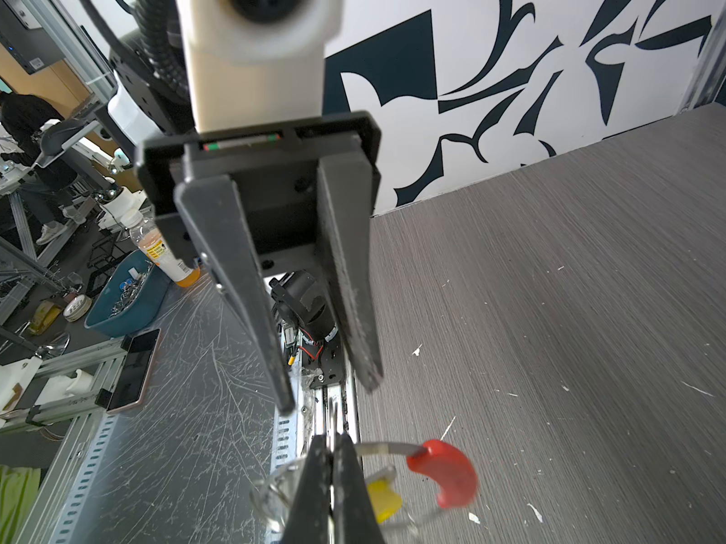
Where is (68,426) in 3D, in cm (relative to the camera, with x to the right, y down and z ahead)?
(-59.3, 29.3, 54.8)

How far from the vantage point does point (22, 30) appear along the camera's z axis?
42.3 centimetres

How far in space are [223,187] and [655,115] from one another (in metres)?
0.908

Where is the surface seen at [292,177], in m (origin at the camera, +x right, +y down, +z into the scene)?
(-0.030, -0.037, 0.125)

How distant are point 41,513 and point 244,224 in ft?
2.334

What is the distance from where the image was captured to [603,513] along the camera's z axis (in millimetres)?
319

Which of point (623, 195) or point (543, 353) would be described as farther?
point (623, 195)

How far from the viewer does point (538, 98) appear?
64.0 centimetres

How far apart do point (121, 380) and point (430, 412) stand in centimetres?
59.9

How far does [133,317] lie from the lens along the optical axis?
2.030 ft

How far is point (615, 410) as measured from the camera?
1.210ft

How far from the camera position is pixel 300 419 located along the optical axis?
439 mm

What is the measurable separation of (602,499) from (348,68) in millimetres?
646

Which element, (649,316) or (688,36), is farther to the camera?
(688,36)

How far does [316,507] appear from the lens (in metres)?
0.065

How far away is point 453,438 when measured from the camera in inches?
15.21
